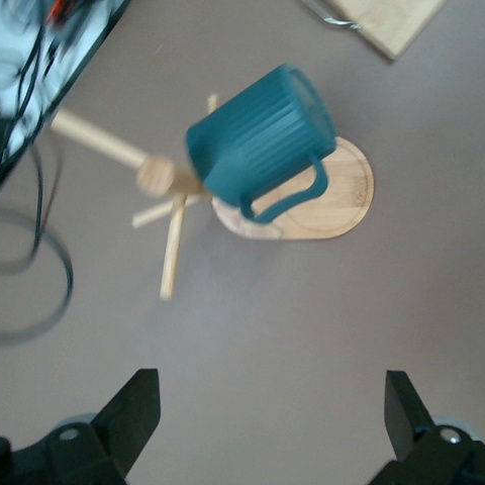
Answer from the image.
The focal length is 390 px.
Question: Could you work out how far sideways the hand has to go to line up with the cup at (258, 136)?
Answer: The lateral offset of the cup at (258, 136) from the gripper fingertips is 1.8 centimetres to the left.

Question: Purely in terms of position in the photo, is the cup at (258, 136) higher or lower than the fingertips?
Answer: In the photo, the cup at (258, 136) appears higher than the fingertips.

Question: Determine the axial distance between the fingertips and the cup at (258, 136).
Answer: Measured along the approach axis, the fingertips are short of the cup at (258, 136) by 13.3 centimetres.

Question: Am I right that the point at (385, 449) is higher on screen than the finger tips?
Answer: No.

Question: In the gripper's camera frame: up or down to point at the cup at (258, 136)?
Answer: For the fingers to point right at the cup at (258, 136), the wrist-cam view says move up.

